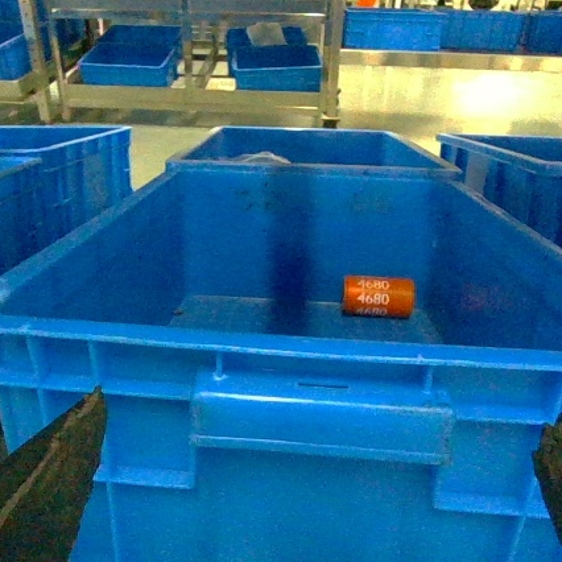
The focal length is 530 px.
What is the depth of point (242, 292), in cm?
64.2
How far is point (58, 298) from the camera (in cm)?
30.2
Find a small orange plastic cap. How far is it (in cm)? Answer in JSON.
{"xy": [388, 297], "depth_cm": 58.4}
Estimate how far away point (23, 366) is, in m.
0.227
